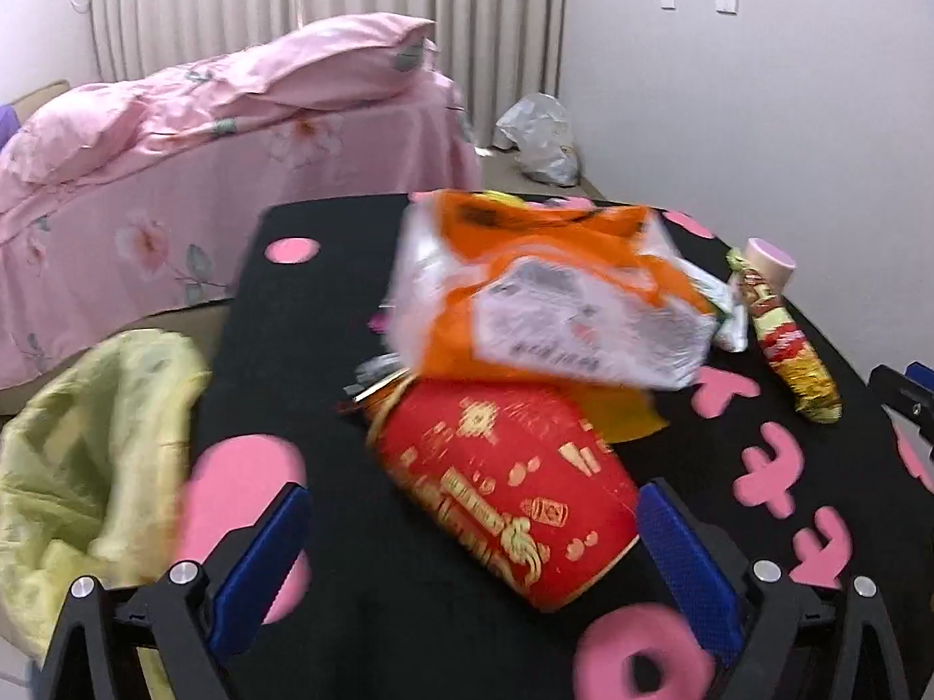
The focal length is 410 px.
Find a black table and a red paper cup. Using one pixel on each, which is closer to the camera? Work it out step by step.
Black table: pixel (314, 364), depth ≈ 21.2 cm
Red paper cup: pixel (508, 485), depth ≈ 11.7 cm
Depths: 11.7 < 21.2
Closer to the camera: red paper cup
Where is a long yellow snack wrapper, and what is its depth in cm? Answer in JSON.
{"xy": [789, 344], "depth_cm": 22.4}
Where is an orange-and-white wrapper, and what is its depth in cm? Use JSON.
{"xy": [541, 297], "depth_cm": 14.4}
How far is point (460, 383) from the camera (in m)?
0.13
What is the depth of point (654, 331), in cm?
15.6
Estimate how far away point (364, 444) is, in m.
0.18
